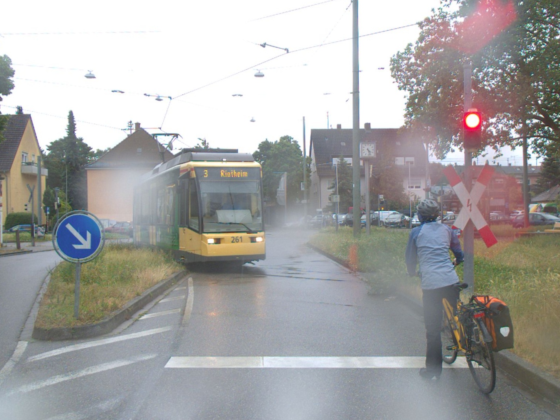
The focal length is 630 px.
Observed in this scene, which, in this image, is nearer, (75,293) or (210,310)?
(210,310)

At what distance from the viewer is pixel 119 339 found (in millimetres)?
7971

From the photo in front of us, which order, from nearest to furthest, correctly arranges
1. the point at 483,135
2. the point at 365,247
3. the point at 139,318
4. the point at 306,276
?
1. the point at 139,318
2. the point at 306,276
3. the point at 365,247
4. the point at 483,135

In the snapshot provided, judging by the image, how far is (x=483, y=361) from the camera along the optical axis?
542 centimetres

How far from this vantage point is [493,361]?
5405 millimetres

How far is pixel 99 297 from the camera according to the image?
10655 mm

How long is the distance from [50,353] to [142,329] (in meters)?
1.19

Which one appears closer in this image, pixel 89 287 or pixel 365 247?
pixel 89 287

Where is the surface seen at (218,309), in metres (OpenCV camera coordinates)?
(-1.01, 1.55, 10.43)

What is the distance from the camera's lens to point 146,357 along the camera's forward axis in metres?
8.61

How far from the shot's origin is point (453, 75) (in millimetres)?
30696

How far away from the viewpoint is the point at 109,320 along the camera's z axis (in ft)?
28.0

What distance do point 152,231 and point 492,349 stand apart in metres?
5.03

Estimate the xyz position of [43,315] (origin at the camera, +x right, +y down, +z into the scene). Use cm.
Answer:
(-327, 139, 886)

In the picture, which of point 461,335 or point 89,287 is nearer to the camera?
point 461,335

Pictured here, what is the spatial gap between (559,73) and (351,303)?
2429 cm

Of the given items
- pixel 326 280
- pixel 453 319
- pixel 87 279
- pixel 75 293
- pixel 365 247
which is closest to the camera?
pixel 453 319

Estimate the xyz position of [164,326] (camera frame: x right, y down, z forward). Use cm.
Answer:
(-158, 153, 876)

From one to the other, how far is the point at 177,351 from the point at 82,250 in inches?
72.6

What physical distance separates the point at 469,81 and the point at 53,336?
29005 mm

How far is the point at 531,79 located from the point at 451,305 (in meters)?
27.2

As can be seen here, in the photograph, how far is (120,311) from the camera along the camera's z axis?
8859mm

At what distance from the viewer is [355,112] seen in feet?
86.2
